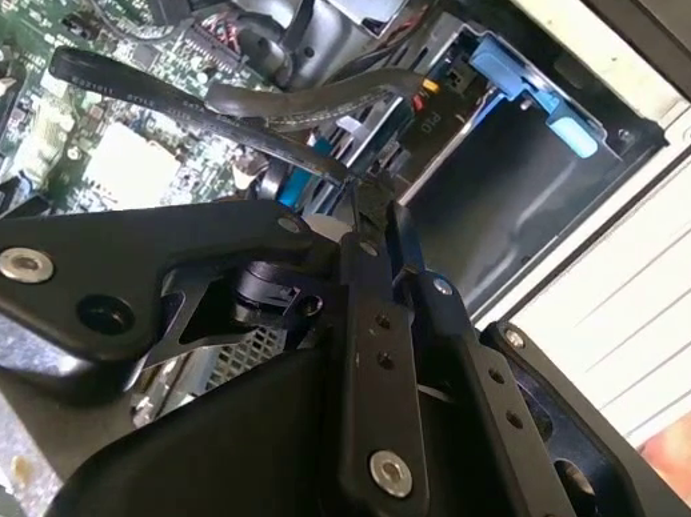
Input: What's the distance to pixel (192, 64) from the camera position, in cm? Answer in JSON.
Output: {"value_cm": 29.0}
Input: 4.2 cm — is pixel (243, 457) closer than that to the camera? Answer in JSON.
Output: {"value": false}
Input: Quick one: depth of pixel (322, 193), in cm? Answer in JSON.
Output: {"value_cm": 21.3}
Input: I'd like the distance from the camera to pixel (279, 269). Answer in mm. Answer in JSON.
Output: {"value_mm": 103}
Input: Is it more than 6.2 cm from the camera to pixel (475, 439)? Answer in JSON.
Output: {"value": true}
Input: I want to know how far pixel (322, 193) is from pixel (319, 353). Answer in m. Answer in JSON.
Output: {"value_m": 0.130}
